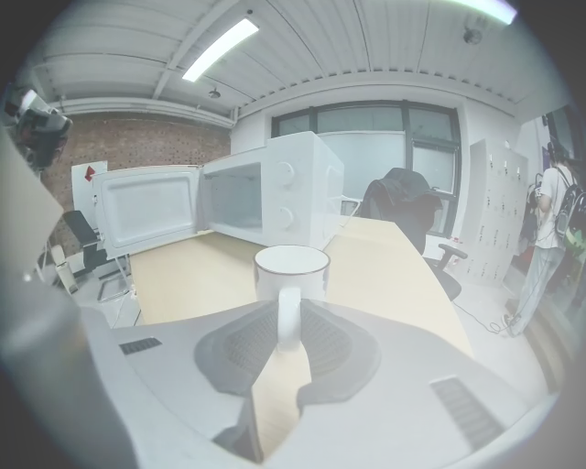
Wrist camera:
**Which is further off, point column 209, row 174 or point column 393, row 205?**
Point column 393, row 205

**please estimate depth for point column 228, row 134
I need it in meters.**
Approx. 2.95 metres

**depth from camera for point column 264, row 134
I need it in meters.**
Approx. 2.59 metres

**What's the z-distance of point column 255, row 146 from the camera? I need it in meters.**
Approx. 2.77 metres

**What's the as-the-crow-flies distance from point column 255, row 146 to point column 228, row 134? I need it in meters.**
Approx. 1.01 metres

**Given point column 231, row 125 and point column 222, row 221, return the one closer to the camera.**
Point column 222, row 221

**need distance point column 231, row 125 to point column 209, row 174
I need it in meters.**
Approx. 3.45 metres

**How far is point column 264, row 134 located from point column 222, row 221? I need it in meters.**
Approx. 2.93 metres

